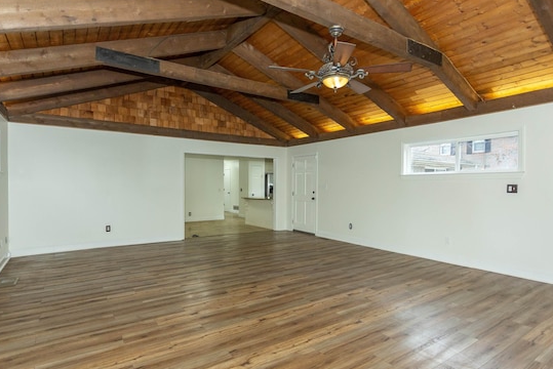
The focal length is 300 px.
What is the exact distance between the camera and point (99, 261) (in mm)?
5064

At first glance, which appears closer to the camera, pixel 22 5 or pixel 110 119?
pixel 22 5

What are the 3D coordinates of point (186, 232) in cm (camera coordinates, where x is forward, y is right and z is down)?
(819, -242, 129)

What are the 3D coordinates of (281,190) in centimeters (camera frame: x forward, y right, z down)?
(868, 15, 17)

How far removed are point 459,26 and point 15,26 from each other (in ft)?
15.4

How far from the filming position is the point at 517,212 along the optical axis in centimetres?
432

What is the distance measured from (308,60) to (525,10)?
2880 mm

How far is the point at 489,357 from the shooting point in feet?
7.37

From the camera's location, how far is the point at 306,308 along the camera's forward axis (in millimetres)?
3159

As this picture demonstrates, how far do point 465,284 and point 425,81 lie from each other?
309cm

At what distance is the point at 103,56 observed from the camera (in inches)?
157

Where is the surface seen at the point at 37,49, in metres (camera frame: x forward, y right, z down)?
(3.90, -2.97, -1.68)

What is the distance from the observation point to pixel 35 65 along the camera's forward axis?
3.90 m

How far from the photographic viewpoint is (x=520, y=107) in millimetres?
4297

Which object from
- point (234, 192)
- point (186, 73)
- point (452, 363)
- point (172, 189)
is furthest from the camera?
point (234, 192)

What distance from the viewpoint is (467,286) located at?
12.6ft

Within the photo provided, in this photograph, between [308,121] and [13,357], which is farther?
[308,121]

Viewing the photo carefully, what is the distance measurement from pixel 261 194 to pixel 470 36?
884cm

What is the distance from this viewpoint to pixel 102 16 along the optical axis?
3114 mm

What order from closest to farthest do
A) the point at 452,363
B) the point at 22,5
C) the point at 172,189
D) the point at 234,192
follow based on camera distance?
the point at 452,363
the point at 22,5
the point at 172,189
the point at 234,192

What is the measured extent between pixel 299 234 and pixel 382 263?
3.22m

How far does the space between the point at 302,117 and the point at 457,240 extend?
4.26 meters
